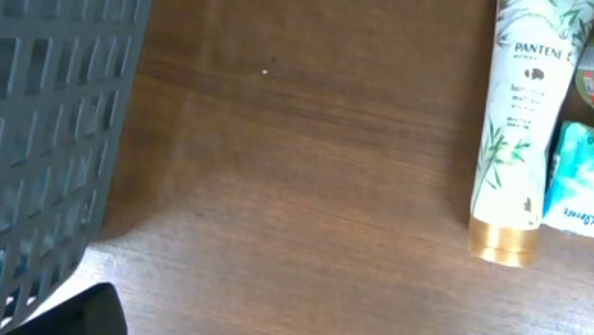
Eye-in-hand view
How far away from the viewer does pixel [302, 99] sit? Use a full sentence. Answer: The picture puts pixel [302, 99] at a depth of 15 inches.
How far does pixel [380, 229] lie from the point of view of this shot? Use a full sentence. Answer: By my estimate, pixel [380, 229] is 15 inches from the camera.
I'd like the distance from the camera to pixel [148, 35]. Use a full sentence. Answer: From where the picture was taken, pixel [148, 35] is about 15 inches away.
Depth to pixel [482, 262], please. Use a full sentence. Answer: Looking through the camera, pixel [482, 262] is about 15 inches away.
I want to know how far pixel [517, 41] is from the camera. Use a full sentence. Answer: The z-distance from the camera to pixel [517, 41] is 12 inches.
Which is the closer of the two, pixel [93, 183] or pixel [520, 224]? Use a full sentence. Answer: The nearer to the camera, of pixel [93, 183] and pixel [520, 224], is pixel [520, 224].
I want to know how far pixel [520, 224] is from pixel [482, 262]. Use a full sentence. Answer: In the real scene, pixel [520, 224] and pixel [482, 262] are separated by 3 inches, point to point.
